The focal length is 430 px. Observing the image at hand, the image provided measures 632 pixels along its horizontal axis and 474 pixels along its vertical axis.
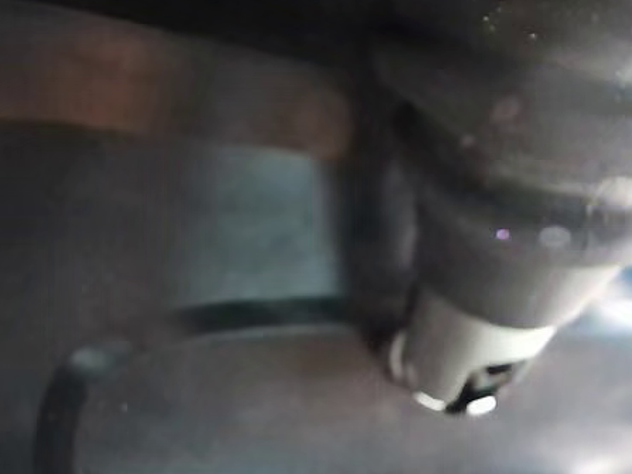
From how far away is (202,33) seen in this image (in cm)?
10.6

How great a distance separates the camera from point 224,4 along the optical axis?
0.10m

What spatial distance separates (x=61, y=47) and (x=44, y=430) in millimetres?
98

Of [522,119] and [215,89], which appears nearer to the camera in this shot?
[522,119]

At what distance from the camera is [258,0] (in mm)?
100

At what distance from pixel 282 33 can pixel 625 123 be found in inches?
2.98

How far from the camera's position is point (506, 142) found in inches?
2.63

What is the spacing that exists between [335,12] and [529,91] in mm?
54

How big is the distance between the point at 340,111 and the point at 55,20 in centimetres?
7.1

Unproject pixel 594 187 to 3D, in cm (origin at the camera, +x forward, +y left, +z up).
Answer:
(6.8, -4.4, 0.8)

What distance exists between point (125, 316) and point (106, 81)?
6.0 cm

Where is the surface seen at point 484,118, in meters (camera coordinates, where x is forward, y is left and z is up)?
(0.067, -0.026, 0.019)

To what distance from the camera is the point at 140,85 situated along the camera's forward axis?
108 mm

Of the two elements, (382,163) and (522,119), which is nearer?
(522,119)

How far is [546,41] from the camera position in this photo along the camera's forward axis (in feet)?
0.20

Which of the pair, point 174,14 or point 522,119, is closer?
point 522,119

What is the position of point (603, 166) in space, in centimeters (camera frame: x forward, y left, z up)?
(6.6, -4.5, 1.1)

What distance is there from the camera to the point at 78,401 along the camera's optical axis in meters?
0.12

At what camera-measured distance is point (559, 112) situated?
6.3 cm

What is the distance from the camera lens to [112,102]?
109mm

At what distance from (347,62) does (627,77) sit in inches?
2.44
